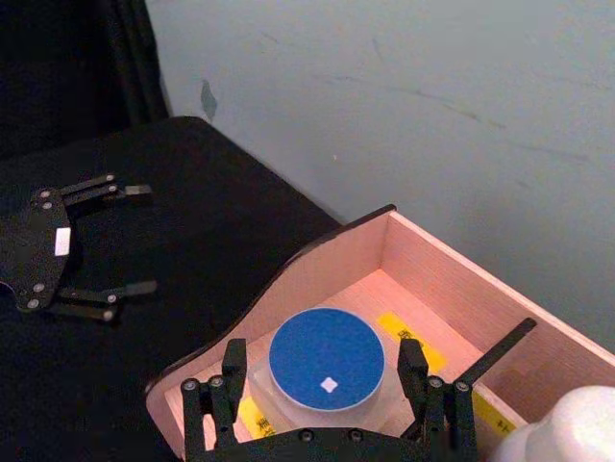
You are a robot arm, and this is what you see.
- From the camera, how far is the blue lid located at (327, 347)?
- The camera sees the blue lid located at (327, 347) at a depth of 6.7 in.
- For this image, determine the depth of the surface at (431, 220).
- Seen from the camera, the surface at (431, 220) lies at a depth of 14.0 in.
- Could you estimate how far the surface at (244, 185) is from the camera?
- The surface at (244, 185) appears at a camera distance of 21.3 in.
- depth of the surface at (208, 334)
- The surface at (208, 334) appears at a camera distance of 13.7 in.
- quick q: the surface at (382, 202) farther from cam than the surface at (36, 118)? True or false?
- False.
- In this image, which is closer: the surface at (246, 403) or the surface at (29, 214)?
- Out of the surface at (246, 403) and the surface at (29, 214), closest to the camera is the surface at (246, 403).
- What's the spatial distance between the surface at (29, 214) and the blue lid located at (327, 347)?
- In the real scene, the surface at (29, 214) and the blue lid located at (327, 347) are separated by 8.5 in, point to point.
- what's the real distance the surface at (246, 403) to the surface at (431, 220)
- In the real scene, the surface at (246, 403) and the surface at (431, 220) are separated by 9.3 in, point to point.
